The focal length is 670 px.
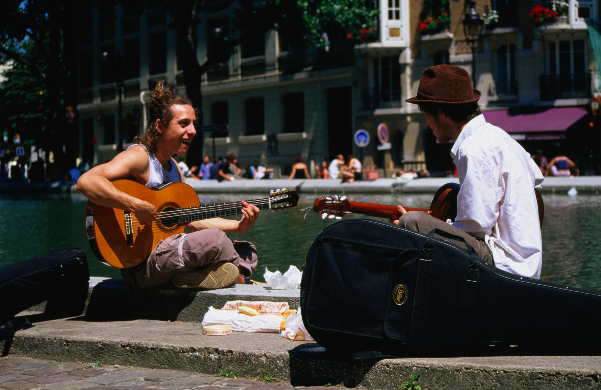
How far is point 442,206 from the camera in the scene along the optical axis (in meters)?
3.85

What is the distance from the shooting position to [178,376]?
3.54 meters

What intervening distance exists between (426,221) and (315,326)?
28.5 inches

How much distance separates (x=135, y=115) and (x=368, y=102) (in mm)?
11113

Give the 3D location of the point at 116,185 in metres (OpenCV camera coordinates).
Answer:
(-1.21, -0.06, 4.41)

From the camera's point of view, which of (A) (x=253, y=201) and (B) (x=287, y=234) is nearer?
(A) (x=253, y=201)

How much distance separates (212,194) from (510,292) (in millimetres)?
21413

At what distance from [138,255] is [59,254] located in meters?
0.54

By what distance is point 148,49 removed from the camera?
136ft

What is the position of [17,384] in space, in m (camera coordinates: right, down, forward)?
(-1.47, 0.99, 3.49)

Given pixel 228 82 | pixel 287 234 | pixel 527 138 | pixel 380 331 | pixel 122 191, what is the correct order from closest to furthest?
pixel 380 331, pixel 122 191, pixel 287 234, pixel 527 138, pixel 228 82

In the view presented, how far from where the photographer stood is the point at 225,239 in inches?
179

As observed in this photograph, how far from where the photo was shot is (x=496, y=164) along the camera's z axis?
3.20 metres

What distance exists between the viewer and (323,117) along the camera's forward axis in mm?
33188

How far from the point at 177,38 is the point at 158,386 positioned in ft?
125

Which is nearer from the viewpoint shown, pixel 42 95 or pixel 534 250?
pixel 534 250

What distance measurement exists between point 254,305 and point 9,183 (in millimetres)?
33011

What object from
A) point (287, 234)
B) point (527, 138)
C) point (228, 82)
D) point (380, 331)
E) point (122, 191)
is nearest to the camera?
point (380, 331)

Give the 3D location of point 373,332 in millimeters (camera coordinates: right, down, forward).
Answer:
(326, 610, 2986)

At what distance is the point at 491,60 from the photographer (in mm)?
31203

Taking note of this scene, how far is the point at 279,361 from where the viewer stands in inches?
131

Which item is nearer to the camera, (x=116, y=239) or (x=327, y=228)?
(x=327, y=228)

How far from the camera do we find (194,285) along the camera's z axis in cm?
455
